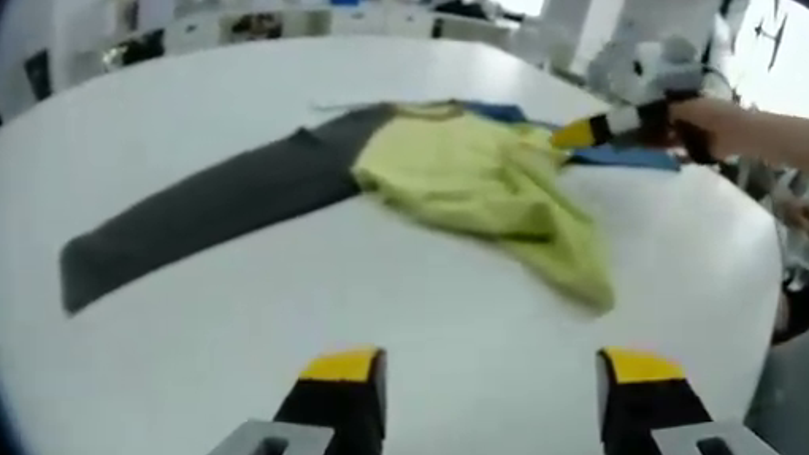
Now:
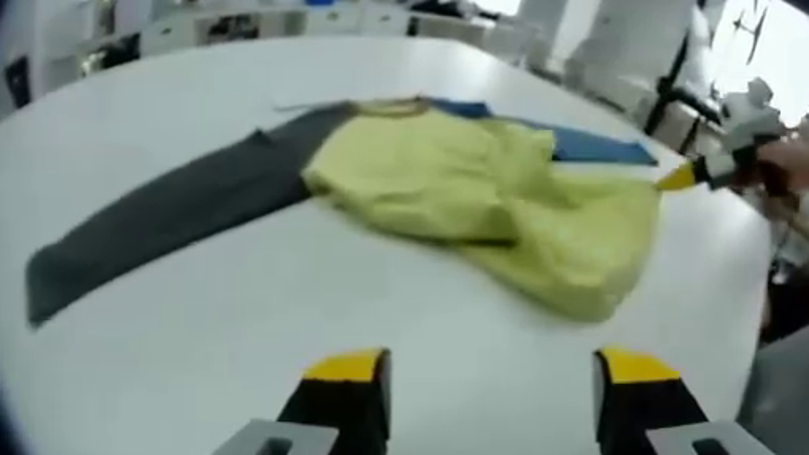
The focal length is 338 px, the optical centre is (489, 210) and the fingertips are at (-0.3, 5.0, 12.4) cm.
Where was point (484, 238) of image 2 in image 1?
[526, 233]
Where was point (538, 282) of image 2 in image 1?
[574, 276]
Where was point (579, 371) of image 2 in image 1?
[586, 370]
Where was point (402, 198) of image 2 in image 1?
[448, 196]
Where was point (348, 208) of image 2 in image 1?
[398, 204]
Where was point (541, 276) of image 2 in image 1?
[578, 270]
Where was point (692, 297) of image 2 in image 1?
[709, 295]
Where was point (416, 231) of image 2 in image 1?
[464, 226]
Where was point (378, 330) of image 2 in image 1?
[408, 325]
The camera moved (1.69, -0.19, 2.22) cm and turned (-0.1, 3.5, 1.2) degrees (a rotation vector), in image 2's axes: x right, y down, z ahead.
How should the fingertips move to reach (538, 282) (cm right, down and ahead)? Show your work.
In image 1: (574, 276)
Lens distortion: too large to triangulate
Estimated depth ~ 22.3 cm
Right of the camera ~ 3.3 cm
Down from the camera ~ 4.9 cm
Offset = (right, down, depth) - fingertips = (3.3, 4.9, 22.3) - (-0.3, 5.0, 12.4) = (3.6, -0.1, 9.9) cm
Is that point where the fingertips would close? no
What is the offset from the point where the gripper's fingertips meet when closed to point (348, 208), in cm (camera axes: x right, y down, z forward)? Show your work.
In image 1: (398, 204)
Lens distortion: too large to triangulate
Estimated depth ~ 25.7 cm
Right of the camera ~ -11.4 cm
Down from the camera ~ -0.2 cm
Offset = (right, down, depth) - fingertips = (-11.4, -0.2, 25.7) - (-0.3, 5.0, 12.4) = (-11.1, -5.2, 13.3) cm
Is that point where the fingertips would close? no
